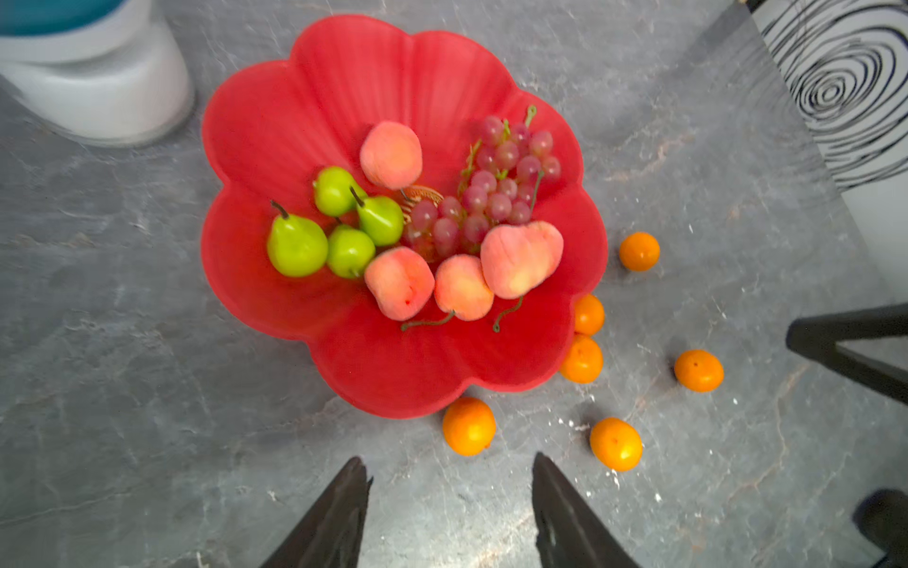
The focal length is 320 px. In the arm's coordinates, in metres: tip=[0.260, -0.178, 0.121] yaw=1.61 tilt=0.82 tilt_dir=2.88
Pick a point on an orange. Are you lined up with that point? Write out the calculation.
Orange: at (469, 427)
Going straight down, the gripper lands at: (391, 432)
Gap right in the image ≈ 0.042 m
Gap up in the image ≈ 0.004 m
Image right, in the arm's axes = (cos(yaw), sin(yaw)) = (cos(1.61), sin(1.61)) = (-0.039, 0.999)
Image up, in the arm's axes = (-sin(yaw), cos(yaw)) = (-0.999, -0.039)
Move = gap right × image right + gap up × image up = 0.042 × (-0.039, 0.999) + 0.004 × (-0.999, -0.039) = (-0.006, 0.042) m
Target = tip + move = (0.260, -0.178) + (-0.006, 0.042) = (0.254, -0.136) m
Distance to move = √((-0.006)² + 0.042²) = 0.042 m
Lined up (within 0.02 m)? 0.042 ≥ 0.02, so no
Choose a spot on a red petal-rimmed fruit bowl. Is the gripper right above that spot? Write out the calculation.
Red petal-rimmed fruit bowl: at (344, 98)
Going straight down, the gripper lands at: (391, 432)
Gap right in the image ≈ -0.048 m
Gap up in the image ≈ 0.211 m
Image right, in the arm's axes = (cos(yaw), sin(yaw)) = (cos(1.61), sin(1.61)) = (-0.039, 0.999)
Image up, in the arm's axes = (-sin(yaw), cos(yaw)) = (-0.999, -0.039)
Move = gap right × image right + gap up × image up = -0.048 × (-0.039, 0.999) + 0.211 × (-0.999, -0.039) = (-0.209, -0.056) m
Target = tip + move = (0.260, -0.178) + (-0.209, -0.056) = (0.051, -0.234) m
Distance to move = √((-0.209)² + (-0.056)²) = 0.216 m
Lined up (within 0.02 m)? 0.216 ≥ 0.02, so no
